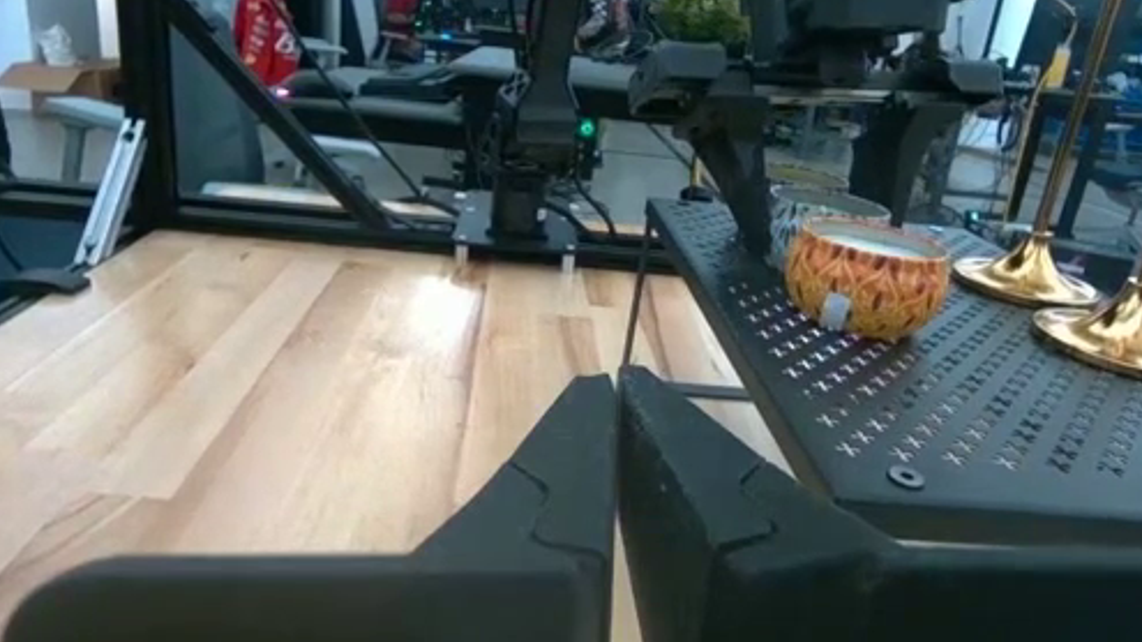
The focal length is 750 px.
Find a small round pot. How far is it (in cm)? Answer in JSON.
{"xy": [863, 269], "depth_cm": 29.0}
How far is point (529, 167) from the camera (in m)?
0.735
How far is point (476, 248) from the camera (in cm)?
75.2
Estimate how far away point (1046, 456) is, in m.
0.221
